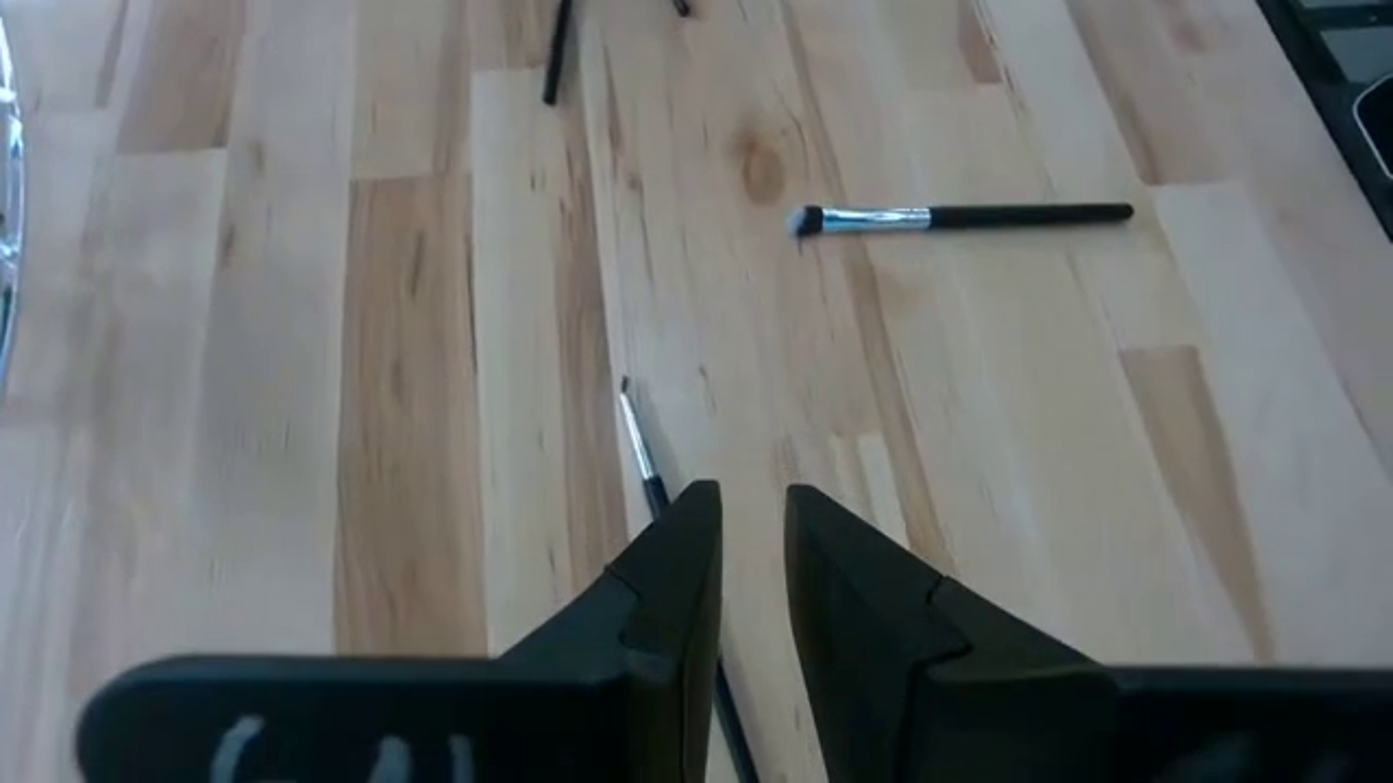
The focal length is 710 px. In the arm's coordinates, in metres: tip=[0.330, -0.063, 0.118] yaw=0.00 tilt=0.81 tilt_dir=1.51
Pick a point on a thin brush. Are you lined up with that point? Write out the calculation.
Thin brush: at (647, 449)
Going straight down, the gripper lands at: (714, 627)
Gap right in the picture ≈ -0.021 m
Gap up in the picture ≈ 0.053 m
Picture right, in the arm's axes = (cos(yaw), sin(yaw)) = (cos(0.00), sin(0.00)) = (1.000, 0.000)
Picture up, in the arm's axes = (-sin(yaw), cos(yaw)) = (0.000, 1.000)
Move = gap right · picture right + gap up · picture up = -0.021 · (1.000, 0.000) + 0.053 · (0.000, 1.000) = (-0.021, 0.053) m
Target = tip + move = (0.330, -0.063) + (-0.021, 0.053) = (0.309, -0.010) m
Length of the move = √((-0.021)² + 0.053²) = 0.057 m
Lined up (within 0.02 m)? 0.057 ≥ 0.02, so no
